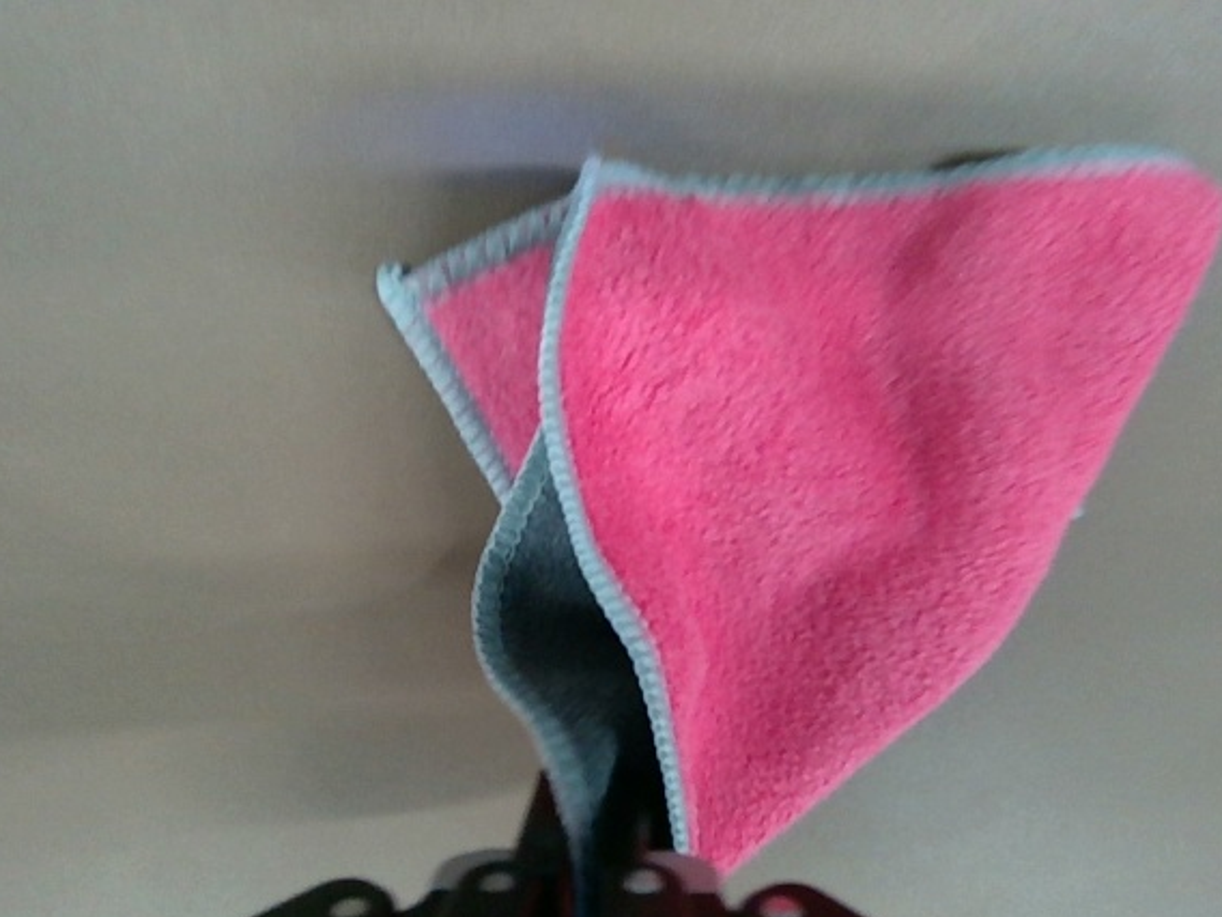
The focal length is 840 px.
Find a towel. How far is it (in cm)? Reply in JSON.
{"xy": [788, 427], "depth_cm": 16.0}
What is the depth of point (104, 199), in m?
0.140
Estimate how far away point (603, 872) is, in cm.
11.6
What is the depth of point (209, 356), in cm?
15.5
